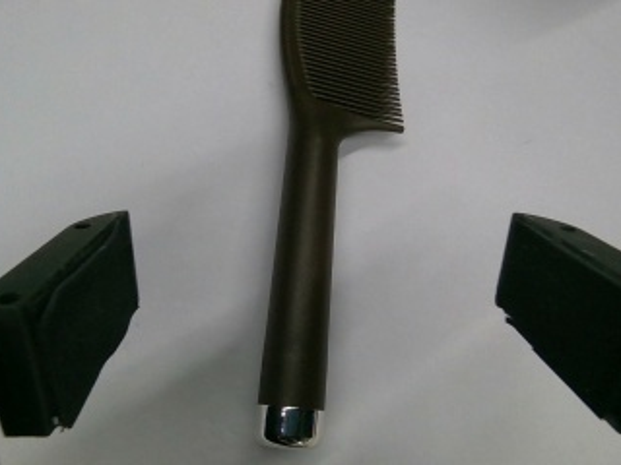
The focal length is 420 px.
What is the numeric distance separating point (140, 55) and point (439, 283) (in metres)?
0.145

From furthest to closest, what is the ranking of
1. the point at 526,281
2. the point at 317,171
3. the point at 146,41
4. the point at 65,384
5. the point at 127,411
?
the point at 146,41
the point at 317,171
the point at 127,411
the point at 526,281
the point at 65,384

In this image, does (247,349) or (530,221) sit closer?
(530,221)

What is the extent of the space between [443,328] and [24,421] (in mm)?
126

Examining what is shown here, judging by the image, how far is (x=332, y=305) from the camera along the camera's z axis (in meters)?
0.145

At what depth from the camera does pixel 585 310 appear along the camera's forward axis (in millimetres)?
74

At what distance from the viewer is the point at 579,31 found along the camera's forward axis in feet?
0.712

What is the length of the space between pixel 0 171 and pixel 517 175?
0.196 metres

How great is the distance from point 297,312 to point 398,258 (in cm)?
5.1

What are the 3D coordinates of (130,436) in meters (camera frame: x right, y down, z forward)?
(-0.052, 0.059, 0.119)

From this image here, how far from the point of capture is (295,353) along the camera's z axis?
117 millimetres

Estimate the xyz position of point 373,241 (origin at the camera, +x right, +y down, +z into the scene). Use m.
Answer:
(0.023, 0.003, 0.156)

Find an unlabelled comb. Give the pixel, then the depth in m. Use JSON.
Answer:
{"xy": [307, 241], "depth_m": 0.133}

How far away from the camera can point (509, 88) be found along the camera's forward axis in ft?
0.640

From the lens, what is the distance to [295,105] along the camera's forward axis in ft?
0.517

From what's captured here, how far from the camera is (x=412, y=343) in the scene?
14.6 cm

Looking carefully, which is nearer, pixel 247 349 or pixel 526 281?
pixel 526 281

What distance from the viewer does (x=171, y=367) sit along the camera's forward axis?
12.8cm
